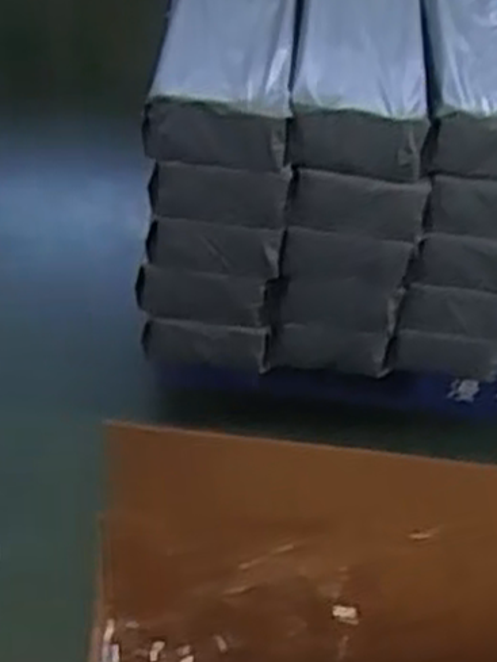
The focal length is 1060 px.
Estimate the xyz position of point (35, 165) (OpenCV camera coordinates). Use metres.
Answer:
(-0.528, -0.409, 2.638)

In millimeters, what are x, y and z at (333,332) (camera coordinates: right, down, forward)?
(159, 3, 1991)

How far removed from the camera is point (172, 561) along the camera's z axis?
100.5 cm

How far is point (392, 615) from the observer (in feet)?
3.242

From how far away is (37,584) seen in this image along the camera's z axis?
179.3 centimetres

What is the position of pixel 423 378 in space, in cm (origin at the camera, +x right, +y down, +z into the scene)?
(35.7, 9.8, 218.3)

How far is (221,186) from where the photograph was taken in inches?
68.47

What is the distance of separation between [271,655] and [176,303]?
0.997 metres

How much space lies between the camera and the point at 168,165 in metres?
1.728

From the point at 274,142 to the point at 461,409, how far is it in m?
0.817

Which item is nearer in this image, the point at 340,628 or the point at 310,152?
the point at 340,628

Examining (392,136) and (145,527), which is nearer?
(145,527)

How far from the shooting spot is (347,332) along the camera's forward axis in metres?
1.990

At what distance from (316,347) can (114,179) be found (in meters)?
0.851

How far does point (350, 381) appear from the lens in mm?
2249

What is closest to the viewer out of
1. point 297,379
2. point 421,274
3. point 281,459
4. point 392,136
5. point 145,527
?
point 281,459

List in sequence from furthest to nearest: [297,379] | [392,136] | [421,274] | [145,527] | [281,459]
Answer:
[297,379] > [421,274] > [392,136] > [145,527] > [281,459]

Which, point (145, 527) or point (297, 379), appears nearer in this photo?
point (145, 527)

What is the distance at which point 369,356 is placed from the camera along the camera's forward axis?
2025mm

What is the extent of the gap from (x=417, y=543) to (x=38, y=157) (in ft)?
6.290

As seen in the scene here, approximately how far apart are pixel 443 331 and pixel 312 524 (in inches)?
42.36

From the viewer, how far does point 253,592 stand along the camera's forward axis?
0.977 m

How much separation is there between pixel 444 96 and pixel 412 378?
62.6 centimetres
